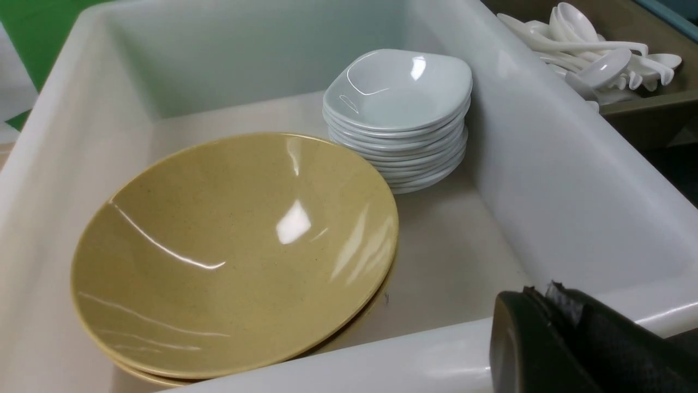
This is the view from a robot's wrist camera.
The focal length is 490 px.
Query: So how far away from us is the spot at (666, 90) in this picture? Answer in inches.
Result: Approx. 19.9 in
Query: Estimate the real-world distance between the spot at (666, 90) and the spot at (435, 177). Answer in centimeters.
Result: Approx. 26.7 cm
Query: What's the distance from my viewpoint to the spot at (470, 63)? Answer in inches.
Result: Approx. 18.4 in
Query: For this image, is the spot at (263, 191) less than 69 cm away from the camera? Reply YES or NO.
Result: YES
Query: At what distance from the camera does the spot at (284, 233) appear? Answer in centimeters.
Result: Approx. 42.6 cm
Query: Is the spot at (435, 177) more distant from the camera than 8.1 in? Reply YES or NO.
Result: YES
